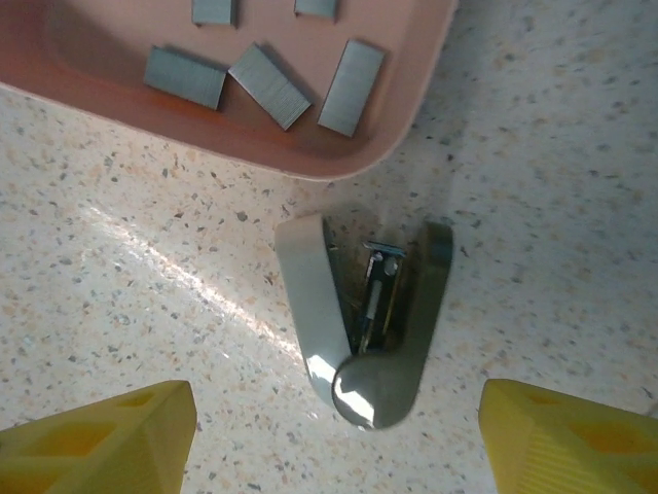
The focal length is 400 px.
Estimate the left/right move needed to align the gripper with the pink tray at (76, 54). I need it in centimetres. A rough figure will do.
9 centimetres to the left

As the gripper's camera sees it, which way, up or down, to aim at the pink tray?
up

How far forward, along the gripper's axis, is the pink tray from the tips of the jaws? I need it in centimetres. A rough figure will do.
8 centimetres

